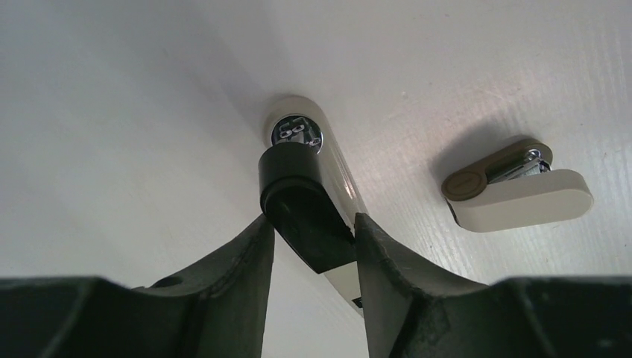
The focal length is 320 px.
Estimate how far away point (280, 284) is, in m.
0.242
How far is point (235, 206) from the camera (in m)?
0.205
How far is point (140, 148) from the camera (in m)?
0.183
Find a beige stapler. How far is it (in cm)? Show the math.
Position in the image: (505, 193)
Endpoints: (497, 152), (532, 225)
Span in pixels = sqrt((532 - 497)^2 + (225 - 152)^2) = 81 px
True span: about 4.6 cm
Depth = focal length * true span / span in pixels = 320 * 4.6 / 81 = 18.2 cm
